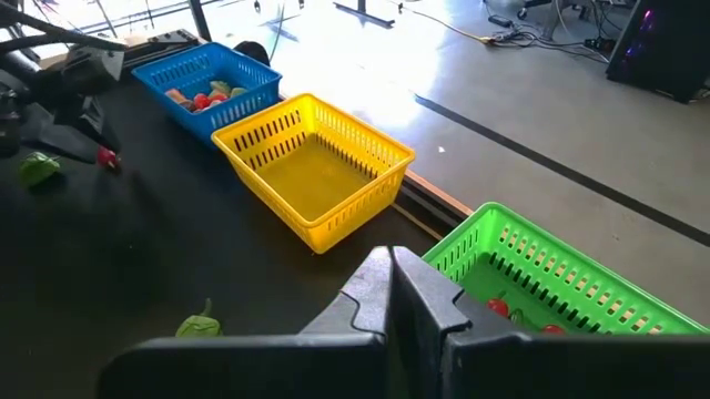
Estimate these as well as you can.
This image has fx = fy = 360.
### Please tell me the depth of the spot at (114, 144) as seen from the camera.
roughly 0.4 metres

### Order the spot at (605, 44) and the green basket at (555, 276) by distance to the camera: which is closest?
the green basket at (555, 276)

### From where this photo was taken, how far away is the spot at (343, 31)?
roughly 2.9 metres

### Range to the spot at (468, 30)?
roughly 2.8 metres

